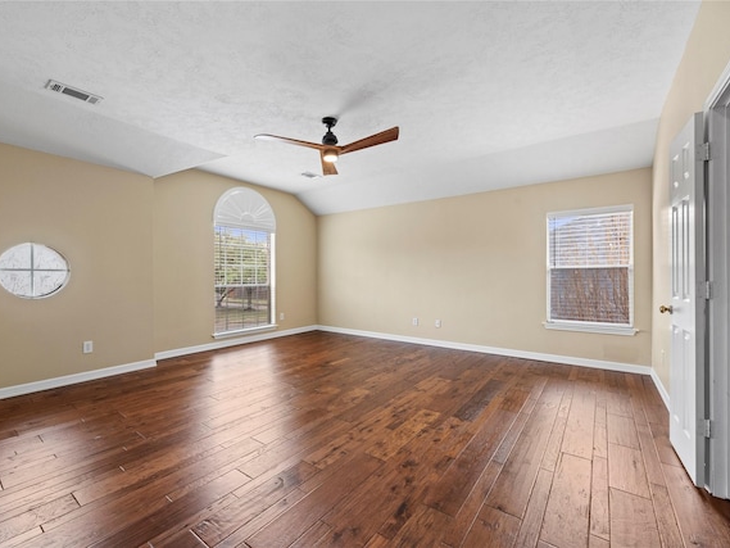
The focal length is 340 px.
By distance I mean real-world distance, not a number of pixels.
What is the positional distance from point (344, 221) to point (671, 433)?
18.5 feet

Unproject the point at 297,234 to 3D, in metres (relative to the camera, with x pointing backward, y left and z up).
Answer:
(-6.82, 1.41, 0.81)

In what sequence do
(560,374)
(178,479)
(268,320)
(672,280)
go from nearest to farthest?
1. (178,479)
2. (672,280)
3. (560,374)
4. (268,320)

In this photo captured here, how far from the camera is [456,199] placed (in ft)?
18.3

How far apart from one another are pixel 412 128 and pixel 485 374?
298 cm

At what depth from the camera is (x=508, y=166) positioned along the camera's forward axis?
4594mm

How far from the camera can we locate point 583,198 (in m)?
4.58

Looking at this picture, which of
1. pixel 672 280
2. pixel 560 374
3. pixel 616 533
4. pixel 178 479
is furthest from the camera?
pixel 560 374

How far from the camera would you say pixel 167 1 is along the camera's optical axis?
1.83 meters

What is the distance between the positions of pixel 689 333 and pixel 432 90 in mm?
2432

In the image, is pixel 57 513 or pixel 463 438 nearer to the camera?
pixel 57 513

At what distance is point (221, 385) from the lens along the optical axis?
3.66 meters

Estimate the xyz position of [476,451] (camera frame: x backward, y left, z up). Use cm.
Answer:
(-237, -77, -123)

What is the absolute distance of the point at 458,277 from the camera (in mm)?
5520

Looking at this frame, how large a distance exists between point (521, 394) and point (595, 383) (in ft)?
3.46

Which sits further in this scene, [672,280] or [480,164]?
[480,164]

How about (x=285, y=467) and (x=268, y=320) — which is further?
(x=268, y=320)

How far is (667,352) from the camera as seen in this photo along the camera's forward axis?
3.03m

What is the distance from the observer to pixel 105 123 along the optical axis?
3.25 meters

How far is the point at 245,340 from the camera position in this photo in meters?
5.80

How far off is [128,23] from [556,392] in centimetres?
464

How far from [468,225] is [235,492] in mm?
4729

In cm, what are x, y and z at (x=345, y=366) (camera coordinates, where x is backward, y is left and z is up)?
(-448, 27, -123)
